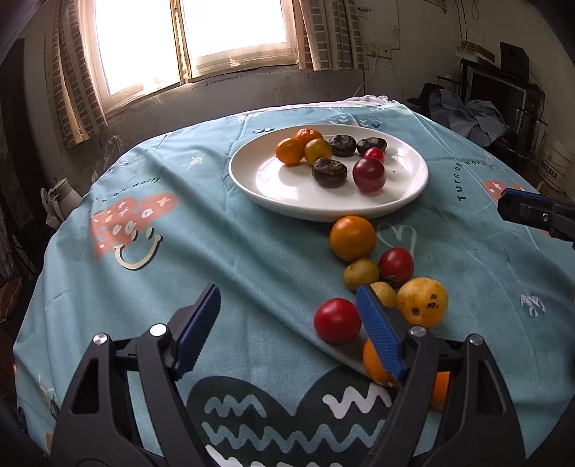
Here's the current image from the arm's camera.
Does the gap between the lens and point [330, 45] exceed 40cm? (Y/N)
Y
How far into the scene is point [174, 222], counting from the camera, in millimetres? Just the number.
225
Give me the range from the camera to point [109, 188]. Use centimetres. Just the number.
34.2
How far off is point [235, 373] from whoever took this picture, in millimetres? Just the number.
120
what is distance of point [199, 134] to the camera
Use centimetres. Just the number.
50.2
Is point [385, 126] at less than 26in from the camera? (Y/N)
Y
